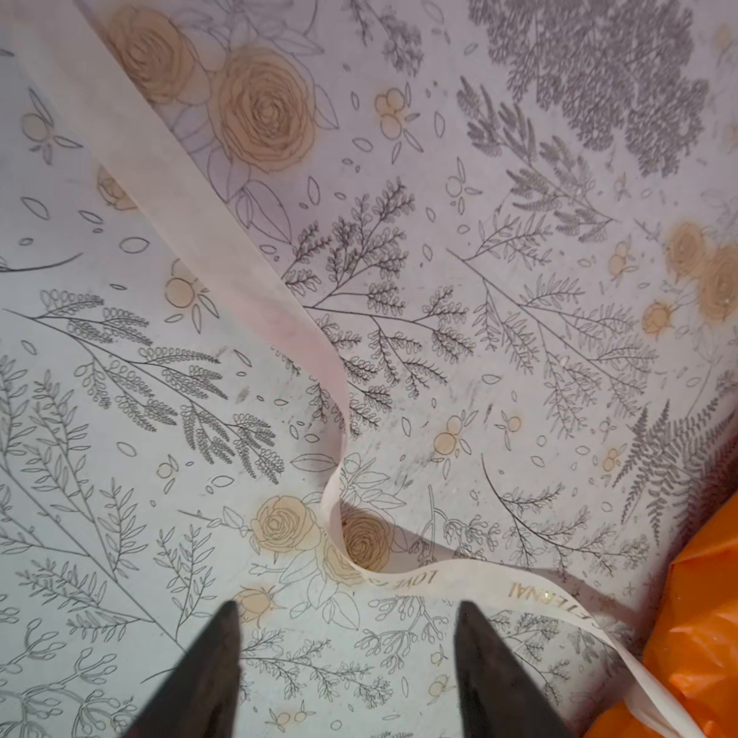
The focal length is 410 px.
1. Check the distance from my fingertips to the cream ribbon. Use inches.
7.2 inches
